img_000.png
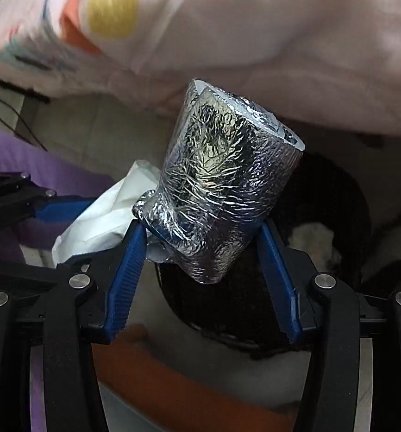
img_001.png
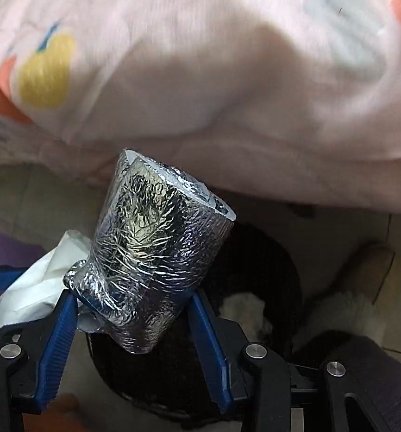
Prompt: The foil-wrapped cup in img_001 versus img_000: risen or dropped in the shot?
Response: Dropped

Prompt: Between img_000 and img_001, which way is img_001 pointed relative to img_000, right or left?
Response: Right

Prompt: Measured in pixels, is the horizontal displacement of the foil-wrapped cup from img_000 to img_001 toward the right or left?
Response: Left

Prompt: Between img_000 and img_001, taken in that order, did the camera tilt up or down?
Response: Up

